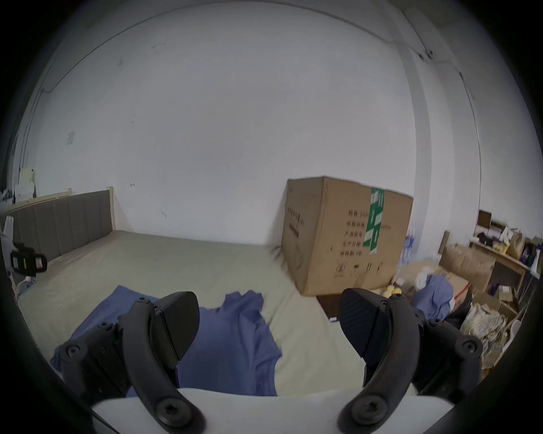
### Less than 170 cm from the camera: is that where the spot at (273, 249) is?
Yes.

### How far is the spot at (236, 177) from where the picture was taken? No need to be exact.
108 cm.

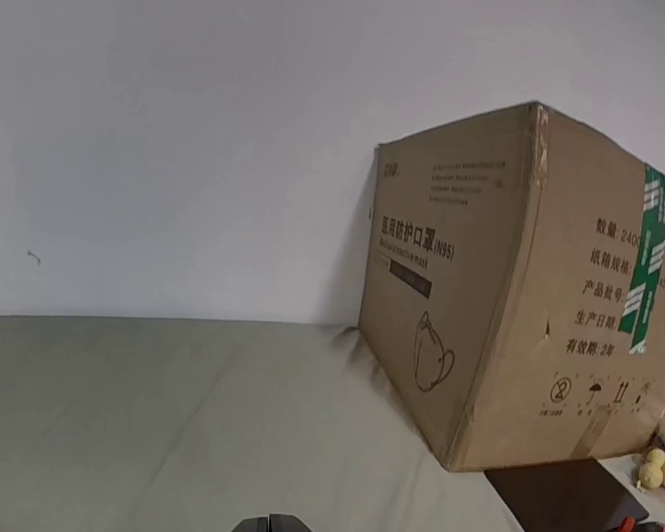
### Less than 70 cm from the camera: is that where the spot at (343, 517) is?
Yes.

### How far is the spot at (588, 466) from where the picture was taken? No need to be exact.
50 cm.

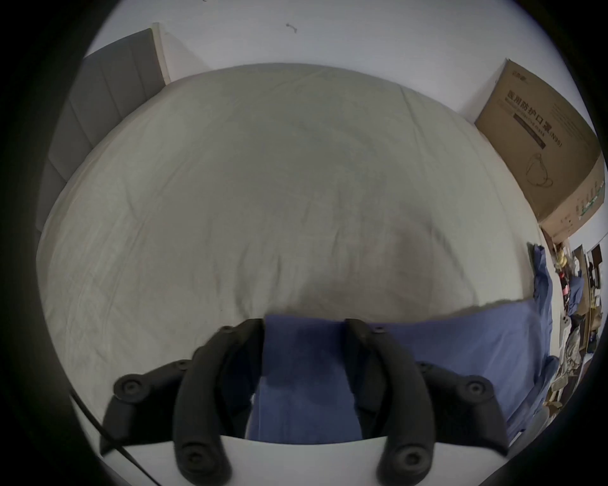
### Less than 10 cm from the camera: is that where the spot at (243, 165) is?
No.

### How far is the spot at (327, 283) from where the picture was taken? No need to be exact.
12 cm.

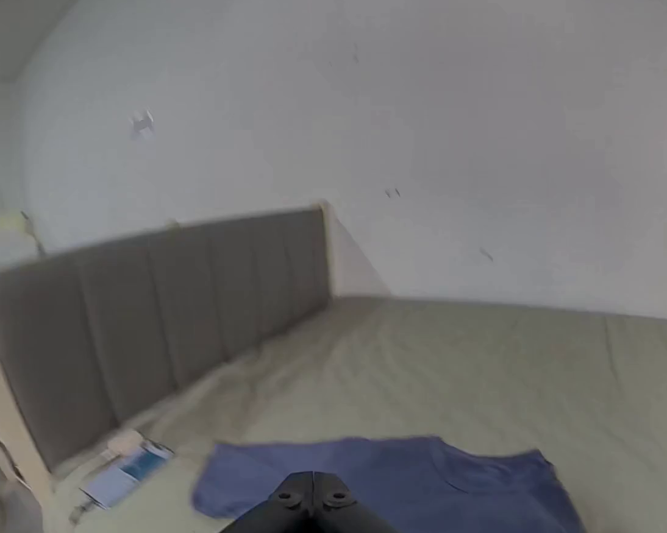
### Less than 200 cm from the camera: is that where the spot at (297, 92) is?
Yes.

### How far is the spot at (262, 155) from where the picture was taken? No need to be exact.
142 cm.

